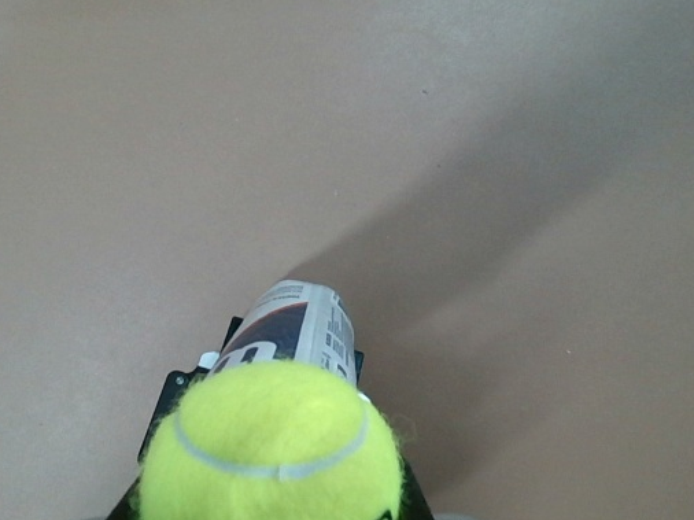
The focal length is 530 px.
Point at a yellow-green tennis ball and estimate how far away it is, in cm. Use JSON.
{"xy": [272, 478], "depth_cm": 11.2}
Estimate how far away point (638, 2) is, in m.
0.330
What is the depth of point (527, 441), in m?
0.396
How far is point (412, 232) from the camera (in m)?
0.371
